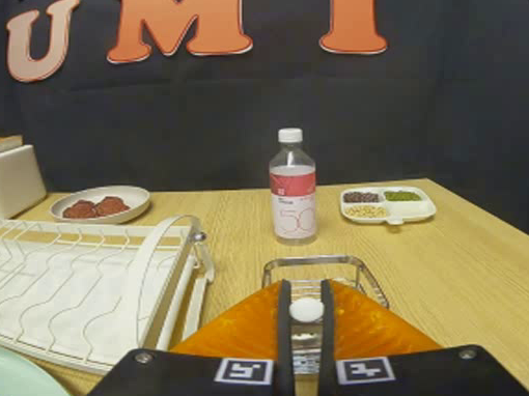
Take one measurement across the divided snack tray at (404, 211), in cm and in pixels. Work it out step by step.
Actual size: about 16.2 cm
Edge pixels: (339, 205), (435, 205)
Size in the image = 435 - 339 = 96 px
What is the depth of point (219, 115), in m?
0.70
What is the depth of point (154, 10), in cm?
63.6
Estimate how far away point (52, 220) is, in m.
0.52
